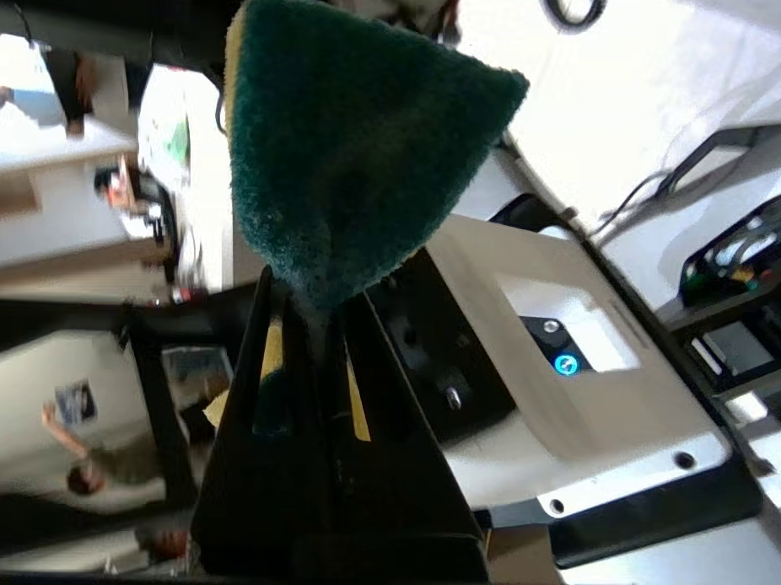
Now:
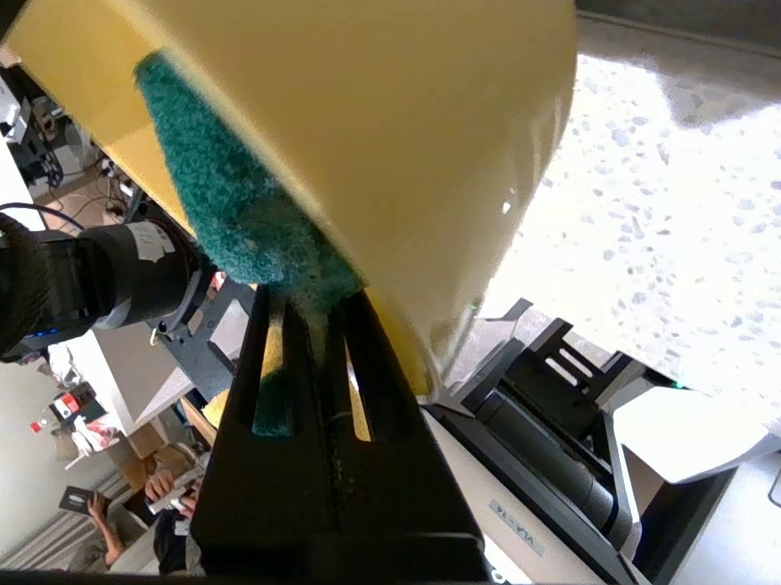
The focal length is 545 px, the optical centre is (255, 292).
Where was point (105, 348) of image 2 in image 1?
[235, 251]
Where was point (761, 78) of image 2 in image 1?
out of view
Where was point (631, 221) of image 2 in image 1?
out of view
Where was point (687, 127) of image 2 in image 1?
out of view
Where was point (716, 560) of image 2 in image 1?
out of view
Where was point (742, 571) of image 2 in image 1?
out of view
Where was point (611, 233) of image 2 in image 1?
out of view
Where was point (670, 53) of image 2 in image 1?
out of view
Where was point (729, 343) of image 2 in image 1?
out of view
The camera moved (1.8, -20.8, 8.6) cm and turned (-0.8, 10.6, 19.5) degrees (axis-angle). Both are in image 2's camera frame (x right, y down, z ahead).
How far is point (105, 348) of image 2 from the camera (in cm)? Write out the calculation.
Match in image 1: (235, 251)
Lens distortion: small
Without the rotation = (235, 251) rotated by (0.8, -10.6, -19.5) degrees = (120, 269)
Disparity in y = 269 − 348 = -79 px
Pixels from centre = 269 − 292 = -23 px
Depth = (focal length × move down − pixels from centre × move ahead) / disparity = (545 × (-20.8) − (-23) × 8.6) / (-79) = (-11336 − (-197.8)) / (-79) = -11138.2 / (-79) = 141.0 cm
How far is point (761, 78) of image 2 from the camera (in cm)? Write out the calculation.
Match in image 1: out of view, so can't triangulate
Estimated depth ≈ 12.8 cm
